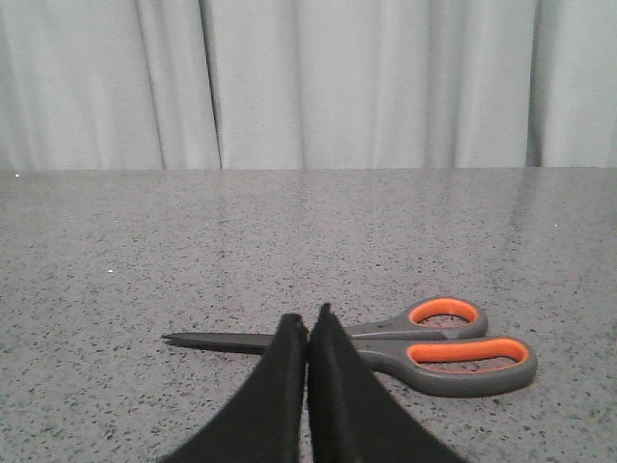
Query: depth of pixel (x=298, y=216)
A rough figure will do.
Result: 46 cm
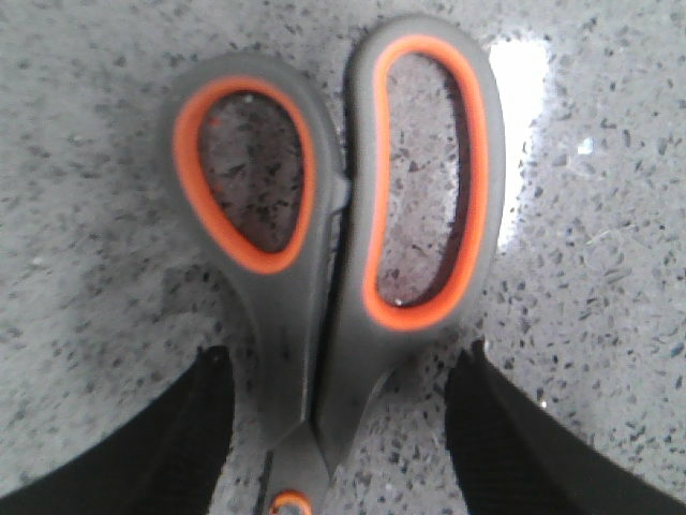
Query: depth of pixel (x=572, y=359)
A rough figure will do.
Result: 13 cm
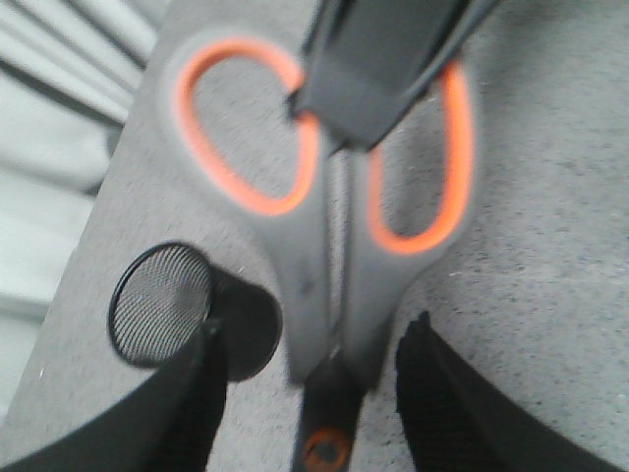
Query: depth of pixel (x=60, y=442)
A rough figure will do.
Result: 7 cm
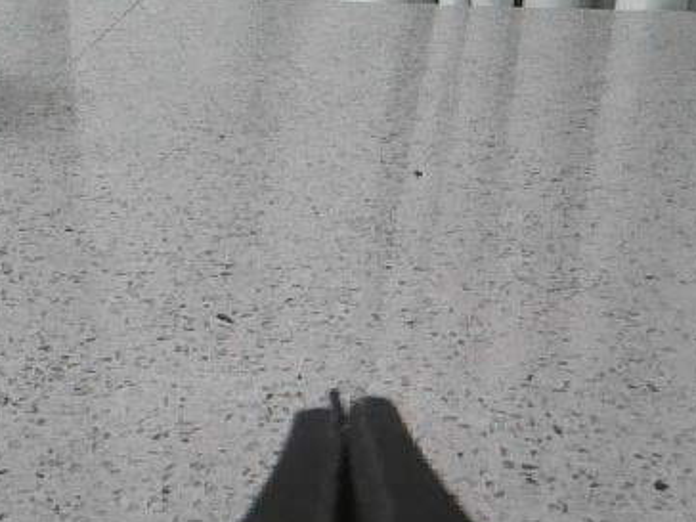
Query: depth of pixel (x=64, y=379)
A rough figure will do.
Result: 25 cm
